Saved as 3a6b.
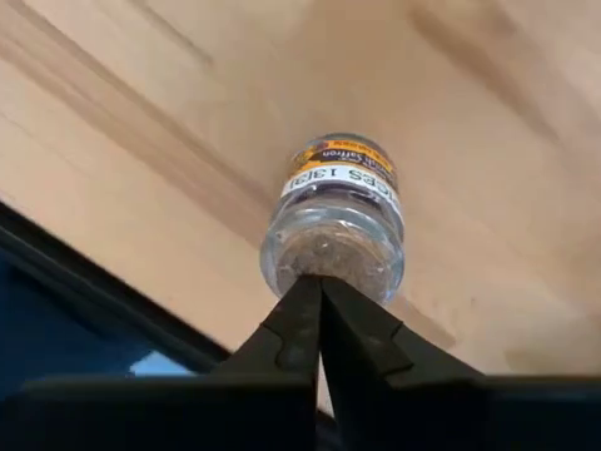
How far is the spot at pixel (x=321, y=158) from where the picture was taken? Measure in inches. 4.4 inches
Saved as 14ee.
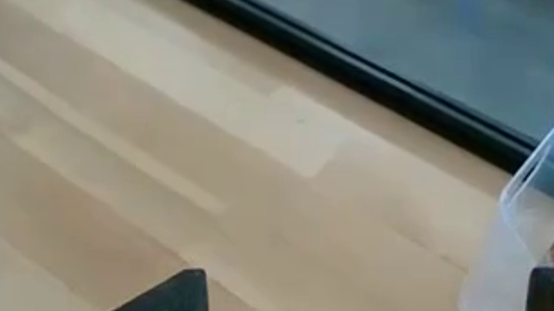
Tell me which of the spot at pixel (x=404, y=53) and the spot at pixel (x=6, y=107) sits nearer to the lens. The spot at pixel (x=6, y=107)
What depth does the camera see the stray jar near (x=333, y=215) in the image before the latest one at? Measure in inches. 3.9 inches
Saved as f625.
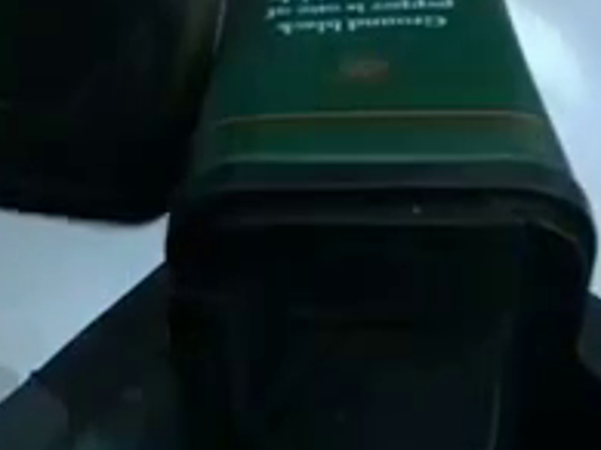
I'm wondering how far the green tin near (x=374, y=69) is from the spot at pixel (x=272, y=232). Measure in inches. 0.8 inches
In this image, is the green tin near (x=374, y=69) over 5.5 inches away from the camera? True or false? False
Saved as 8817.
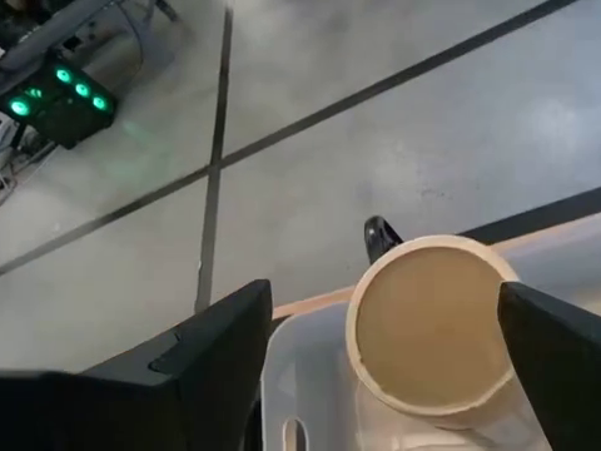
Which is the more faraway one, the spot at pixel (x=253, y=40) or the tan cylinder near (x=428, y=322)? The spot at pixel (x=253, y=40)
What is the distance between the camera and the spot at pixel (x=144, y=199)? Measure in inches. 85.9 inches
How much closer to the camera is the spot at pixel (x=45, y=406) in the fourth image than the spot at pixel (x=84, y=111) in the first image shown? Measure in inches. 3.0 inches
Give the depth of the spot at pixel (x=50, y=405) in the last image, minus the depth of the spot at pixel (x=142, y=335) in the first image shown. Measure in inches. -4.9 inches
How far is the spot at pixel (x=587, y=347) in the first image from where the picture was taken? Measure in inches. 6.1 inches
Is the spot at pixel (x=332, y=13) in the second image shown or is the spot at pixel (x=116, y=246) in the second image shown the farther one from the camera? The spot at pixel (x=332, y=13) in the second image shown
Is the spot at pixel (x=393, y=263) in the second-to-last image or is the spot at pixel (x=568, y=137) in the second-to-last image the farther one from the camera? The spot at pixel (x=568, y=137) in the second-to-last image
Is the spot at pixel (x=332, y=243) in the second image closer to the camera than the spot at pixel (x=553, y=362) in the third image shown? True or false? False
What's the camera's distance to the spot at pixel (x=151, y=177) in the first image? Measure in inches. 4.9 inches
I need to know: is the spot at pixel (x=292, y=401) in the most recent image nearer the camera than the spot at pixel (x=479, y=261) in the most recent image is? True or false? False
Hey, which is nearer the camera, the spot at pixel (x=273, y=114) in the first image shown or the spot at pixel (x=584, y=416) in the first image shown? The spot at pixel (x=584, y=416) in the first image shown
